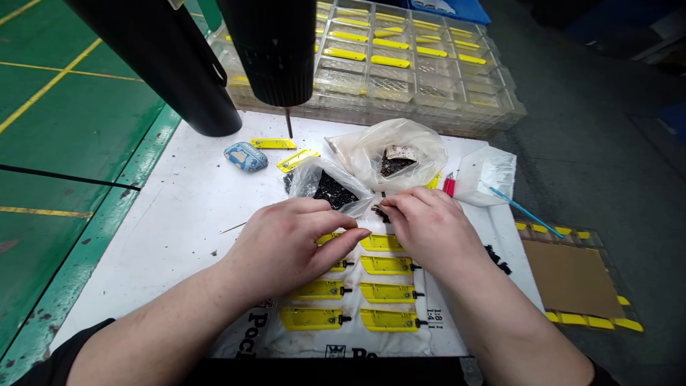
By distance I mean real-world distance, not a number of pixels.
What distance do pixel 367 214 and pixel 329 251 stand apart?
139 millimetres

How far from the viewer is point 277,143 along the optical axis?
0.30 metres

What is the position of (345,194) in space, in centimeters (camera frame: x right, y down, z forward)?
(0.3, 0.4, 28.1)

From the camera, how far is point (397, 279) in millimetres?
255

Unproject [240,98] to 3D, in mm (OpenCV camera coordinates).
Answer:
(-189, -230, 302)

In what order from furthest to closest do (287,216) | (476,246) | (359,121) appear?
1. (359,121)
2. (476,246)
3. (287,216)

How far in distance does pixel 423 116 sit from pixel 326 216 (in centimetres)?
33.8

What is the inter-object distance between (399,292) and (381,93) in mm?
414

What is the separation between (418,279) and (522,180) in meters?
1.94

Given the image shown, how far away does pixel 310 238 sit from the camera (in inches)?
5.39

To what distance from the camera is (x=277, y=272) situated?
129 mm

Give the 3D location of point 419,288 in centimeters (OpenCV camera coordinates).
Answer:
(10.6, 17.7, 25.7)

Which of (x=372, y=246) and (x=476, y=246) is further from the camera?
(x=372, y=246)

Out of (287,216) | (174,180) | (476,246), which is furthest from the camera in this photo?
(174,180)

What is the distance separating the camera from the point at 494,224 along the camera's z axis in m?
0.33

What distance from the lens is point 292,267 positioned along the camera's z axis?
0.431ft

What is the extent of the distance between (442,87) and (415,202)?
32.5cm

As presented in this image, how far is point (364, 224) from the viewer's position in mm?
275

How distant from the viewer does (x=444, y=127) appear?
378 millimetres

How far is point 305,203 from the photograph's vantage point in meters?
0.16

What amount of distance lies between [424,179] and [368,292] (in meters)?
0.23

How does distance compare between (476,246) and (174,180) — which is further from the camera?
(174,180)

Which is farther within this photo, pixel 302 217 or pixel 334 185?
pixel 334 185
